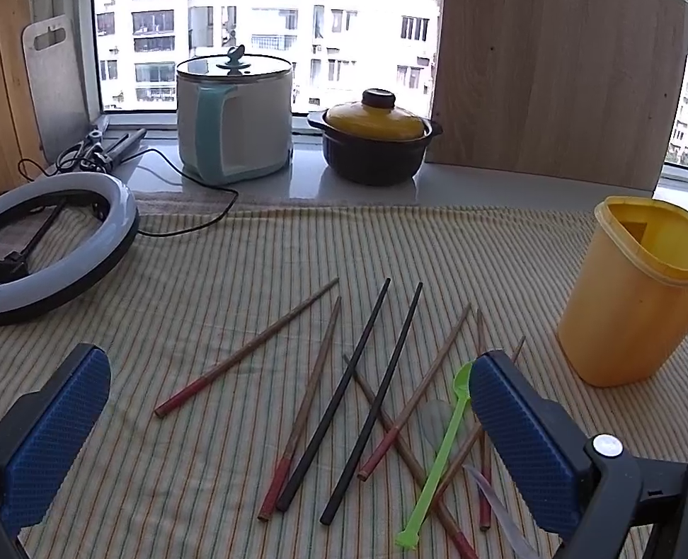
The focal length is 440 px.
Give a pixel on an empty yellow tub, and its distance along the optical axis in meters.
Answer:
(640,290), 0.276 meters

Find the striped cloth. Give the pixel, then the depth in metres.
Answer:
(178, 522), 0.227 metres

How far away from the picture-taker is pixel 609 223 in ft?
0.993

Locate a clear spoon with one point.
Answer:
(507, 517)

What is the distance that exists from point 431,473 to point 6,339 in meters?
0.361

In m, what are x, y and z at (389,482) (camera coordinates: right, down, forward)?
(0.034, 0.138, 0.272)

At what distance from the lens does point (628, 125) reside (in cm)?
67.2

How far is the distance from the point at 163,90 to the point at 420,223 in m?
0.530

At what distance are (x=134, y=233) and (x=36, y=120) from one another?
0.335 m

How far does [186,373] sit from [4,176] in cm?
42.2

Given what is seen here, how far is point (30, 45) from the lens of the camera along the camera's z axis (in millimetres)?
450

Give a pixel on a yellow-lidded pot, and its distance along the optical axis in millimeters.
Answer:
(378, 130), 560 millimeters

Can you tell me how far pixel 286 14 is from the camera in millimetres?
634

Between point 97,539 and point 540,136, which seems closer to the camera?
point 97,539

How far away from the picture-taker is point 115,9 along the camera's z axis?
583 millimetres

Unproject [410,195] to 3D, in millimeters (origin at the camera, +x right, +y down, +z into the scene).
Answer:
(96, -116, 603)

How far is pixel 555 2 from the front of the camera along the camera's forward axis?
544 millimetres

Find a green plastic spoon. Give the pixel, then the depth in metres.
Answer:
[440,455], 0.285 metres

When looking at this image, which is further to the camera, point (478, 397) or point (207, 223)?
point (207, 223)

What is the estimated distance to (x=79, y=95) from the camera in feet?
2.028

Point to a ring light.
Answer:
(35, 246)

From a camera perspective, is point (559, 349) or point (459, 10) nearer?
point (559, 349)

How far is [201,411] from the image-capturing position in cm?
29.6
